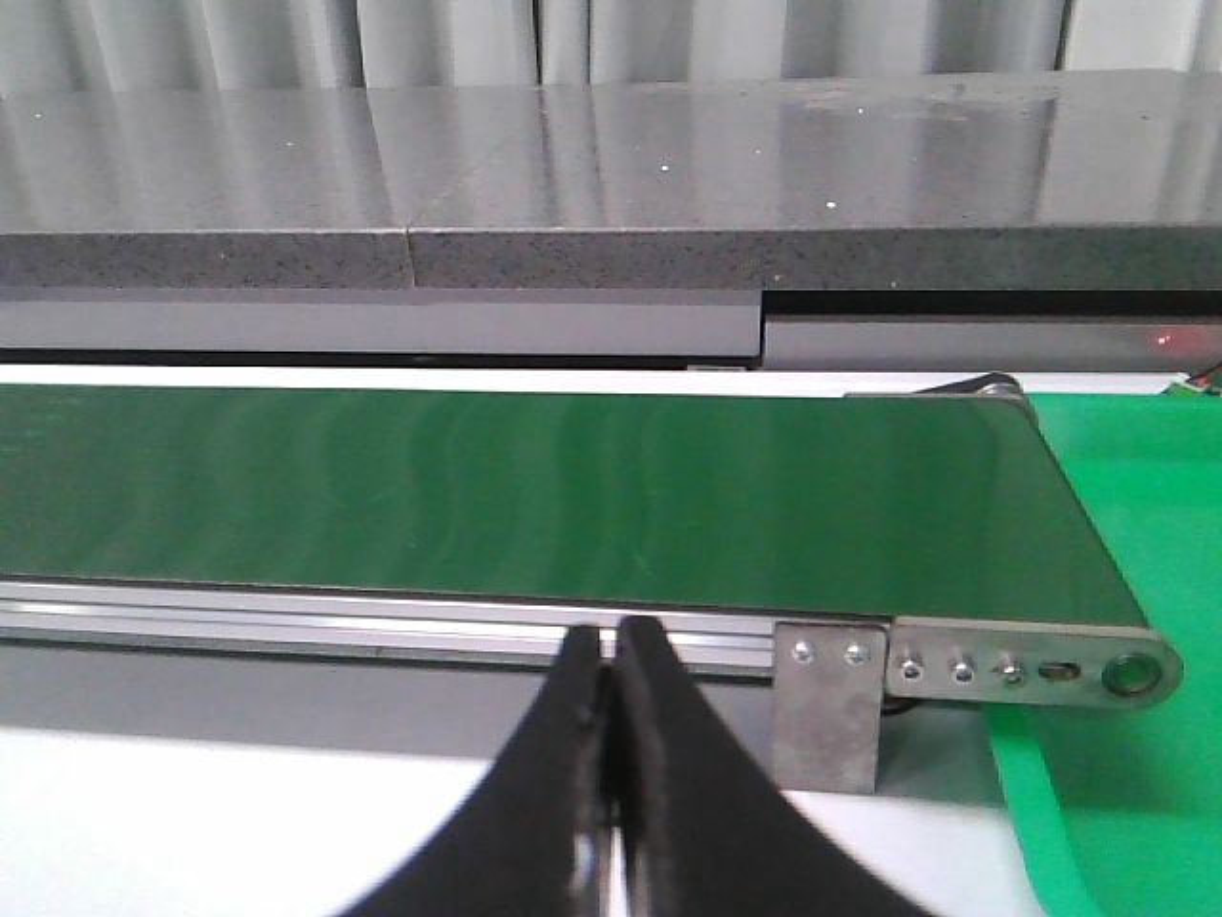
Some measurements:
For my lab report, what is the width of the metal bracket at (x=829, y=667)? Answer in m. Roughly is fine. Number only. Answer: 0.03
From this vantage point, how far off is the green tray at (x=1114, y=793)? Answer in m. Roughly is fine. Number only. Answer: 0.31
